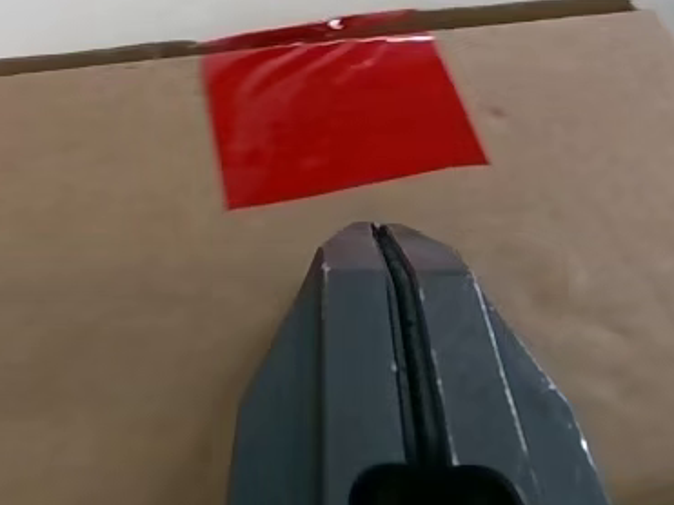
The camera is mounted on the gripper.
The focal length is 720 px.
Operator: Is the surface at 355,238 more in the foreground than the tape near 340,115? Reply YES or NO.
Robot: YES
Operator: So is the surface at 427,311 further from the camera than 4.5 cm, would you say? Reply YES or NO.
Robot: YES
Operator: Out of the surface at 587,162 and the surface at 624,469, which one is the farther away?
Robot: I think the surface at 587,162.
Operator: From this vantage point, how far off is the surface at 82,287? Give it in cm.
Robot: 9.9 cm.
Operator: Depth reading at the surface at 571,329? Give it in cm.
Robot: About 9.8 cm.
